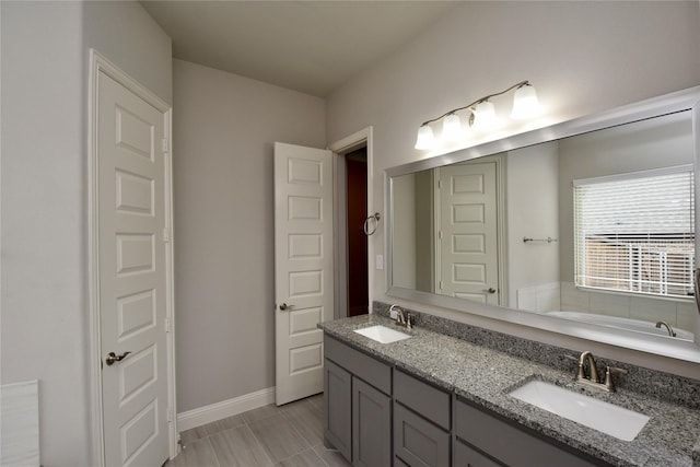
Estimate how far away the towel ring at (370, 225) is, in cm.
251.8
